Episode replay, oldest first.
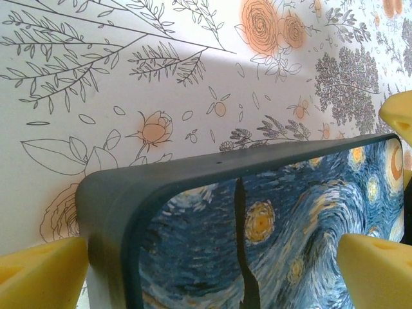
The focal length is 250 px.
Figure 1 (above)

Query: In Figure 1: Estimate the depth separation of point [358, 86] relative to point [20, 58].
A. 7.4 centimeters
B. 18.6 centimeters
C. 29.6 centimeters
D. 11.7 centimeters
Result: B
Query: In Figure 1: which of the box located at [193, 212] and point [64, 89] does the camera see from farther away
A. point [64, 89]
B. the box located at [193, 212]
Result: A
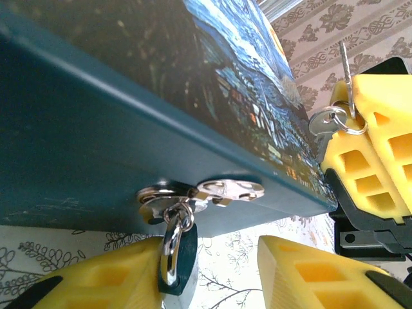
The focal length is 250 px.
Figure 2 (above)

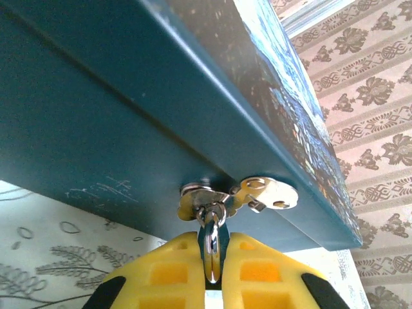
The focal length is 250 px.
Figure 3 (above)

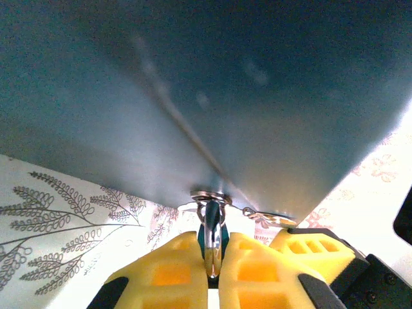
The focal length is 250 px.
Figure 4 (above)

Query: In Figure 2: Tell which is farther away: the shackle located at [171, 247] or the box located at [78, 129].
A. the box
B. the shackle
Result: B
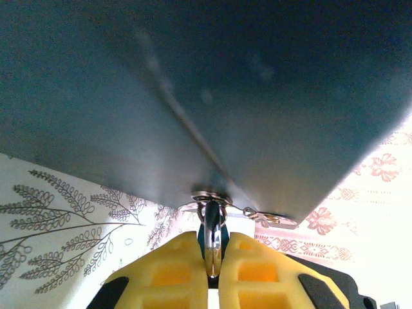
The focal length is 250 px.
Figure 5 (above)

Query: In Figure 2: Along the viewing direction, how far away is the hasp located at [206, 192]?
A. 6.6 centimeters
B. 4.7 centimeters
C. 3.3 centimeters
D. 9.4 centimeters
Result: A
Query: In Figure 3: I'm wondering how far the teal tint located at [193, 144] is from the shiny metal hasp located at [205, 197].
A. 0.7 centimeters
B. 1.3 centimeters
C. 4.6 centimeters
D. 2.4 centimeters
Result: D
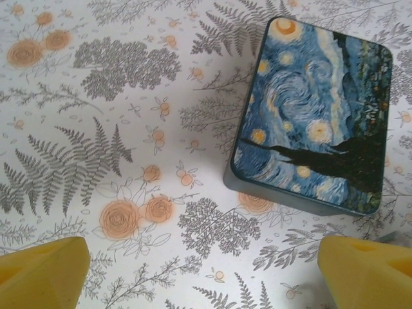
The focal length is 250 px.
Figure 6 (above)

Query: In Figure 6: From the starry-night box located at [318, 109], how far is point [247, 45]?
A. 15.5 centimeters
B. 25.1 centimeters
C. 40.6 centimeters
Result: A
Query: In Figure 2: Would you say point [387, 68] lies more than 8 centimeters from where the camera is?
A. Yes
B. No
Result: A
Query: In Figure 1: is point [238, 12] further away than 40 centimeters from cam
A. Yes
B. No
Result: B
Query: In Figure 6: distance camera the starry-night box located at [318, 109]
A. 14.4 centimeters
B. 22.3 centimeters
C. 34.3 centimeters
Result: B
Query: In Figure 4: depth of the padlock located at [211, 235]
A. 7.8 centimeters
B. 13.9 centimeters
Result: A
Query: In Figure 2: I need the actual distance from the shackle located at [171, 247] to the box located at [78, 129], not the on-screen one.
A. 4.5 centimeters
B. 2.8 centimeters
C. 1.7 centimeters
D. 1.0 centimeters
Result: A
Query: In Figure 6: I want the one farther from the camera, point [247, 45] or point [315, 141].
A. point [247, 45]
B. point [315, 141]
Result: A
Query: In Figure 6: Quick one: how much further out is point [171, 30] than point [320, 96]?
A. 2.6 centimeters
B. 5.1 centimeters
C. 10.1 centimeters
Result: C
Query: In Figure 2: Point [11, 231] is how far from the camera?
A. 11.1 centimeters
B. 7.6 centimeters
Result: B
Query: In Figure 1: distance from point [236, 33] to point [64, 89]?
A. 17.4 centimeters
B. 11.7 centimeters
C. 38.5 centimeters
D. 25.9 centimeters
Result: B
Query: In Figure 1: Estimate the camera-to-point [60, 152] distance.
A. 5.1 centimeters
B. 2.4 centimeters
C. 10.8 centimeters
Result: C
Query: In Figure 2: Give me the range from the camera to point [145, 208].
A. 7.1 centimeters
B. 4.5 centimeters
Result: A
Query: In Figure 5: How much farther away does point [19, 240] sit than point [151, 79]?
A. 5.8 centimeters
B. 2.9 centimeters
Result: B
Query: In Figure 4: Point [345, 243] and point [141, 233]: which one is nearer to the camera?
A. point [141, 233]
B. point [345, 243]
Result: A
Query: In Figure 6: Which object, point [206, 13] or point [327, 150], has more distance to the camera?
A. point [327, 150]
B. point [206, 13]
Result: B
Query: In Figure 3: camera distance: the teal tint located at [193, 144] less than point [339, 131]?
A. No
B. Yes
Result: B
